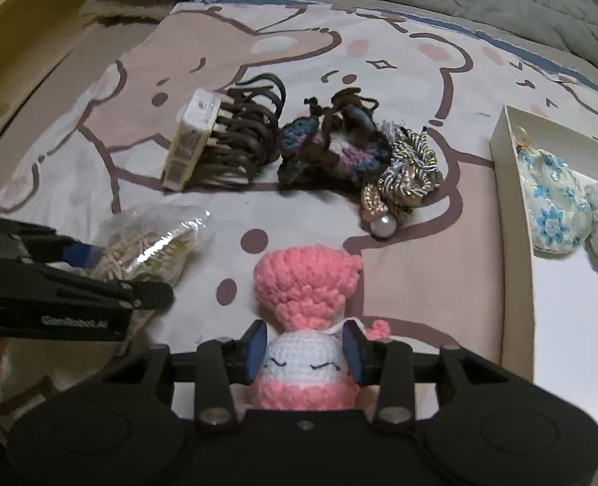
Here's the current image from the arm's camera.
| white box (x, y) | 511,197 |
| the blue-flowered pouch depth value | 18.2 centimetres |
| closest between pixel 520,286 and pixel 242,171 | pixel 520,286 |
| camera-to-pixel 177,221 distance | 19.5 centimetres |
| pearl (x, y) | 407,172 |
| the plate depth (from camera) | plate not visible |
